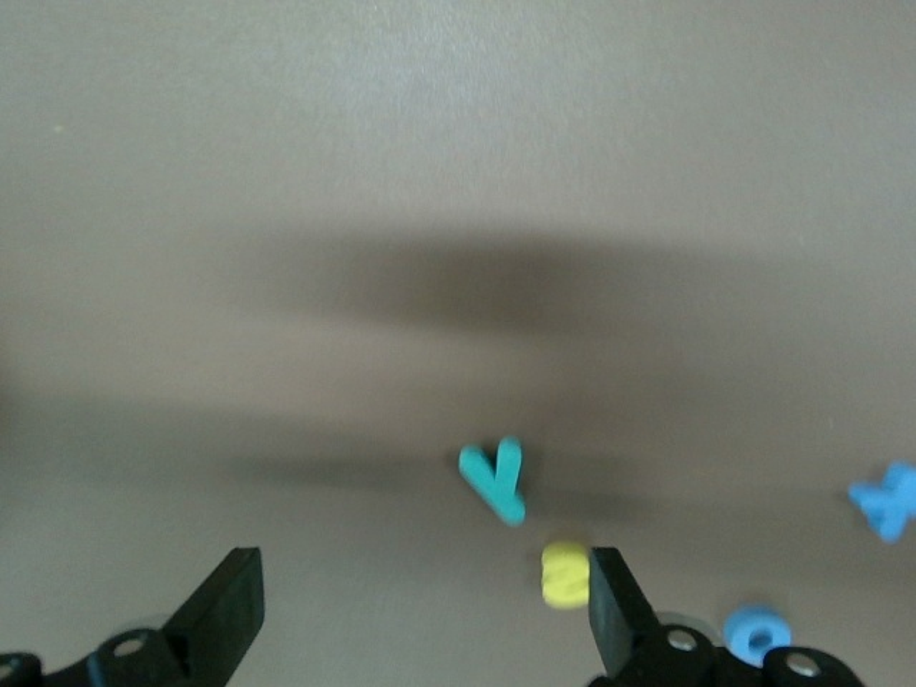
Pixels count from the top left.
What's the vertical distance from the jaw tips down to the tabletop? roughly 5.2cm
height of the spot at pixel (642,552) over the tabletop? roughly 0.0cm
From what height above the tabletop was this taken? roughly 18.9cm
